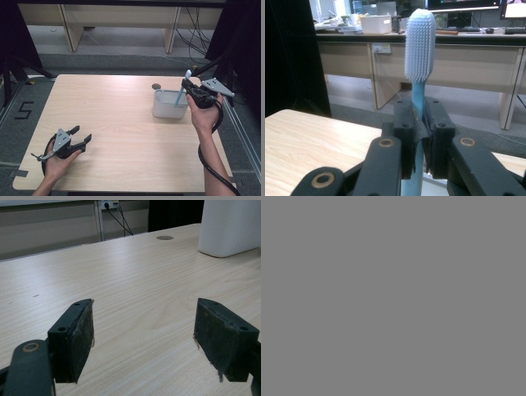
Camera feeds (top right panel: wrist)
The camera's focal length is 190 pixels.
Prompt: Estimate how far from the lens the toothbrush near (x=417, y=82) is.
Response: 0.091 metres.

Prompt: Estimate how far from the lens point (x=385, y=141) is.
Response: 0.072 metres.

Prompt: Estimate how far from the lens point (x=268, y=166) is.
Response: 0.415 metres.

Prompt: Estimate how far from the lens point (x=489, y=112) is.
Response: 1.765 metres.

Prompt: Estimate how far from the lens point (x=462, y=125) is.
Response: 1.610 metres.

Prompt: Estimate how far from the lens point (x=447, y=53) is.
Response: 1.434 metres.

